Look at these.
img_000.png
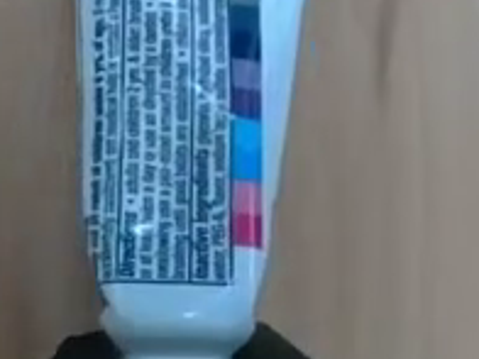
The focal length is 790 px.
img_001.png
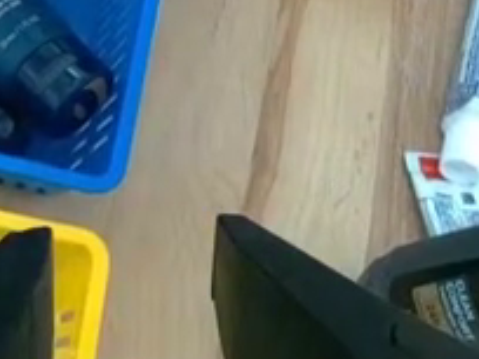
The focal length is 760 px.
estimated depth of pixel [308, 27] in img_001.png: 12.4 inches
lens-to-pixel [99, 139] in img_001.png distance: 8.7 inches
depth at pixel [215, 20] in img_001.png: 11.9 inches
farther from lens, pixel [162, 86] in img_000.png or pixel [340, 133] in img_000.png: pixel [340, 133] in img_000.png
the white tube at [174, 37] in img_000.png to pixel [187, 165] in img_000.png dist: 0.7 inches
